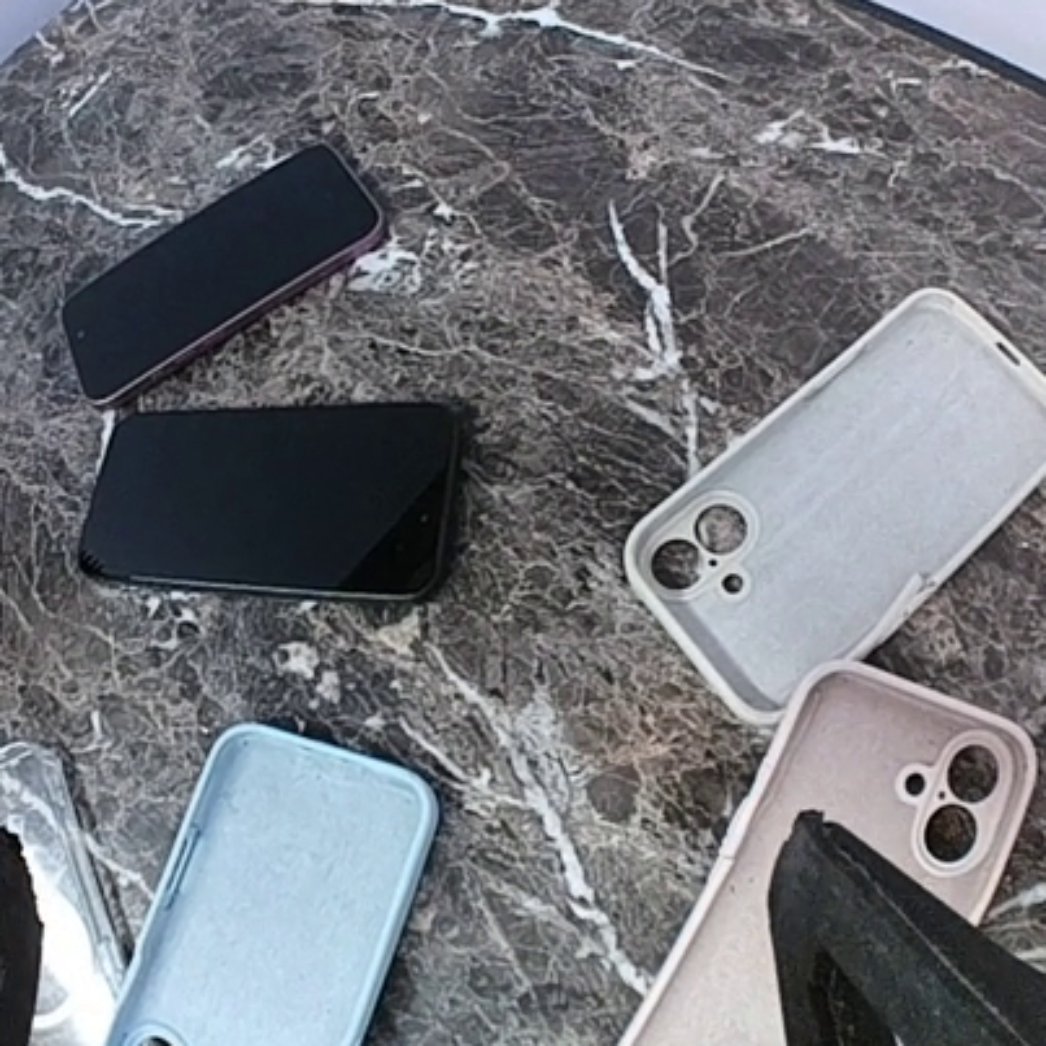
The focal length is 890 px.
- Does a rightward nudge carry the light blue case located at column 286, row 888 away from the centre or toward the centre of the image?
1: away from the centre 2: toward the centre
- 2: toward the centre
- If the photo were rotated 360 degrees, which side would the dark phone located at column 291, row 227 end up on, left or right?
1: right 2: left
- 2: left
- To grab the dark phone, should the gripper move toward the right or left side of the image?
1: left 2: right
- 1: left
